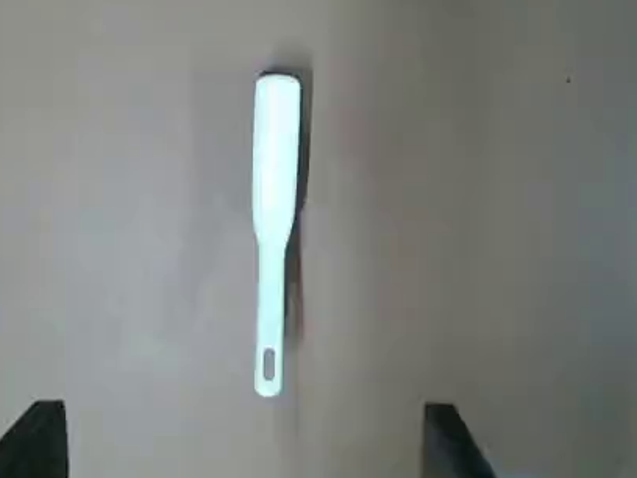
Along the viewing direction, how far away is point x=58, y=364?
60.1 centimetres
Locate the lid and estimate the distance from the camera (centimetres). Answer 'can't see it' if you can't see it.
can't see it
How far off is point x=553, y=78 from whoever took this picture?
57.1 centimetres
